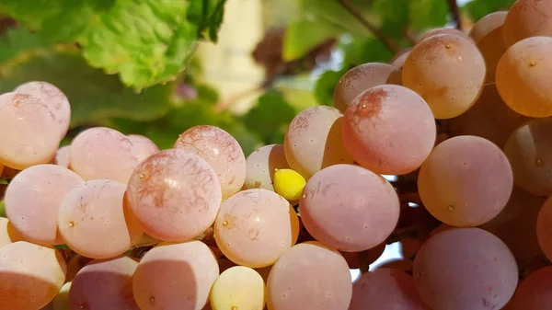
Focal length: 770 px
The real-world distance between the grape near (349, 208) and the surface at (309, 158) is approximately 2.1 cm.
From the lens, the grape near (349, 208) is about 13.9 cm away.
The vector from the surface at (526, 139) to the surface at (427, 176) has a length of 2.1 cm.
